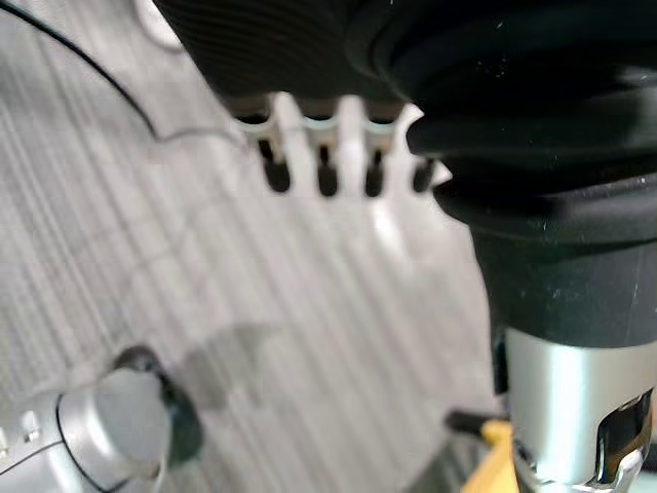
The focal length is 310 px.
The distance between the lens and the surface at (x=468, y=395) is 72.9 cm.
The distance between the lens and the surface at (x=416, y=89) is 6.6 cm.
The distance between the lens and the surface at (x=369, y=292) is 69.6 cm.
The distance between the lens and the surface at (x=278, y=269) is 61.7 cm.
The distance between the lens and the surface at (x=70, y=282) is 46.3 cm.
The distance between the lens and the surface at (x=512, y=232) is 6.2 cm.
